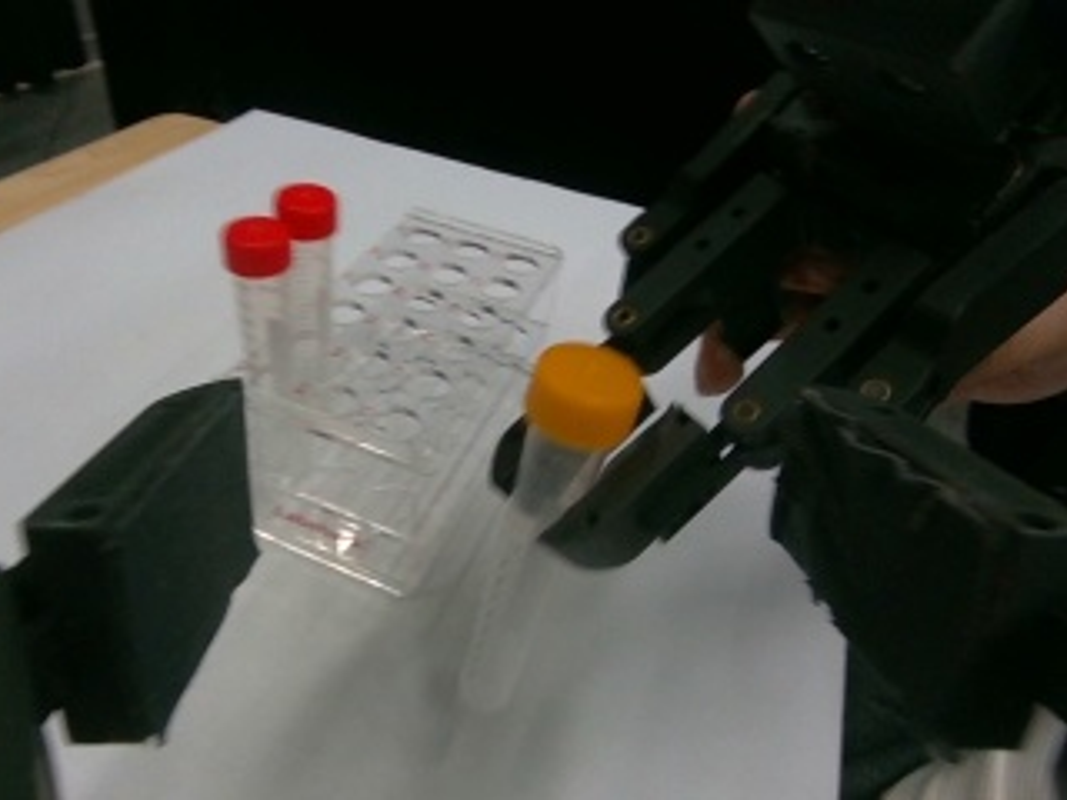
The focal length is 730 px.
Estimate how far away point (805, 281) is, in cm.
18.0
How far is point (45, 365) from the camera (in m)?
0.355
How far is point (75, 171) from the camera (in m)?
0.559
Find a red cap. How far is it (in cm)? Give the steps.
Position in the image: (258, 235)
Edges: (225, 246), (288, 246)
Apparent size = 288 − 225 = 63 px
True size ≈ 1.8 cm
Depth = focal length × true size / apparent size = 730 × 1.8 / 63 = 20.9 cm
